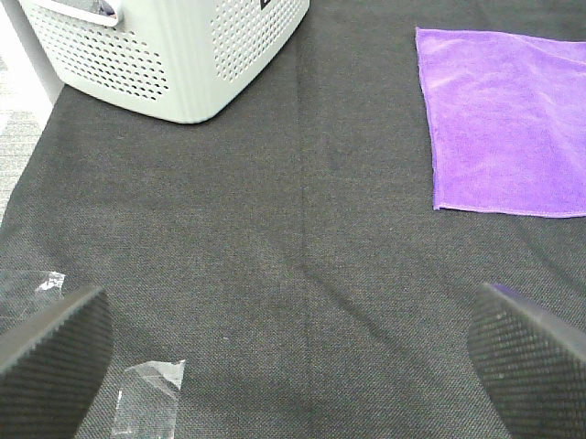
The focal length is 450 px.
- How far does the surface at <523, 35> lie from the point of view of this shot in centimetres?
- 63.3 cm
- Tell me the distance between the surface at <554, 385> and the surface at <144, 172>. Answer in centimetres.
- 44.5 cm
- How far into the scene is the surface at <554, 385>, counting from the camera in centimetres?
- 8.8 cm
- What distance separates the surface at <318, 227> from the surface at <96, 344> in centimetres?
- 33.0 cm
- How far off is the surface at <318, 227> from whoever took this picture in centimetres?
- 43.3 cm
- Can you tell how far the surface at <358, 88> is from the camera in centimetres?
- 56.3 cm
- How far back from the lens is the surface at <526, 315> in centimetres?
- 9.8 cm
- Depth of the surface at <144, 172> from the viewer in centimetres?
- 47.7 cm
